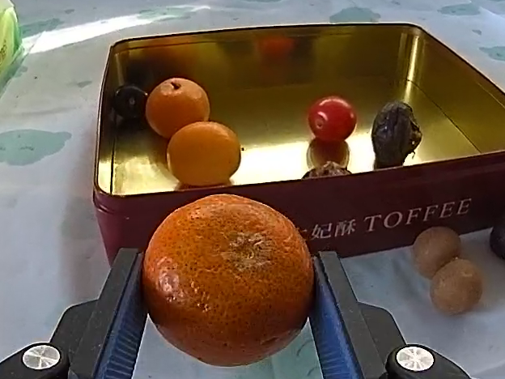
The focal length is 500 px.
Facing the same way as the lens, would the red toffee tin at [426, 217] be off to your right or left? right
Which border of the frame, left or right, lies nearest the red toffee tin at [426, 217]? right
